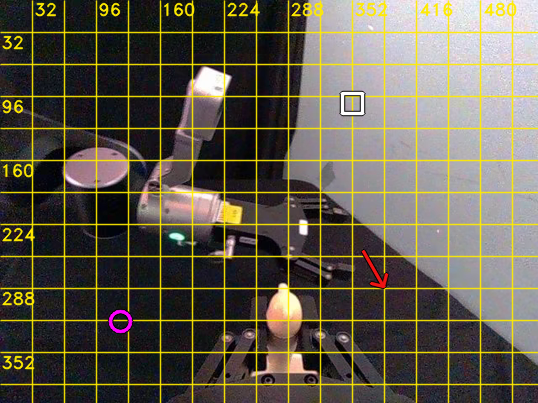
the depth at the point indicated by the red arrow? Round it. 20 inches, roughly.
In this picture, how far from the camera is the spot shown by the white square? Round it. Maybe 28 inches.
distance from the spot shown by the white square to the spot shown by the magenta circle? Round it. Around 23 inches.
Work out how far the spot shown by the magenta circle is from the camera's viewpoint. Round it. Maybe 15 inches.
